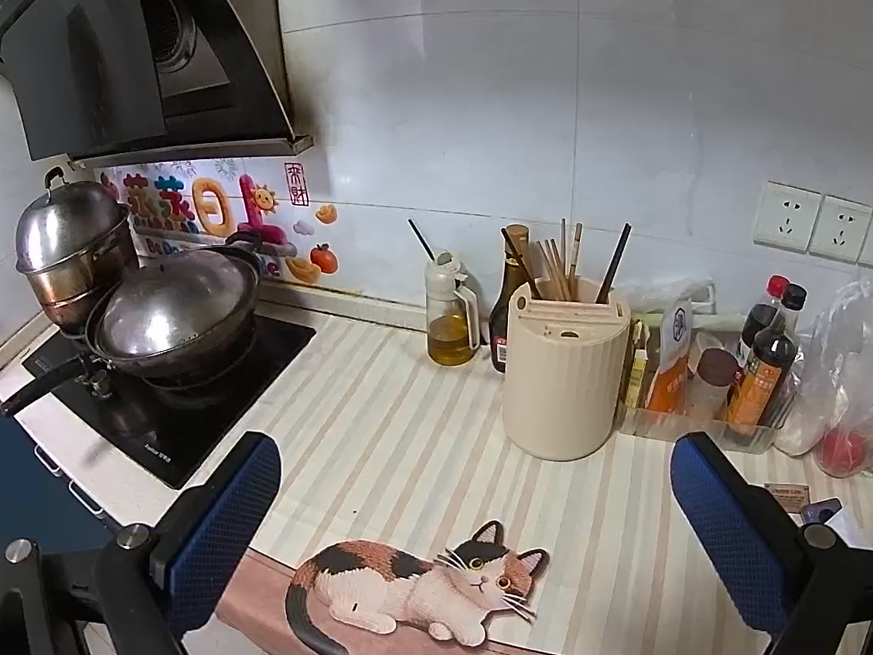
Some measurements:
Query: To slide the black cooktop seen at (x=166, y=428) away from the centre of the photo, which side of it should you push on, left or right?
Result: Right
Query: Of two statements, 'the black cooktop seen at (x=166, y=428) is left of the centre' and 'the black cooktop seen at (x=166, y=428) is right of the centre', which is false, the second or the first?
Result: The second
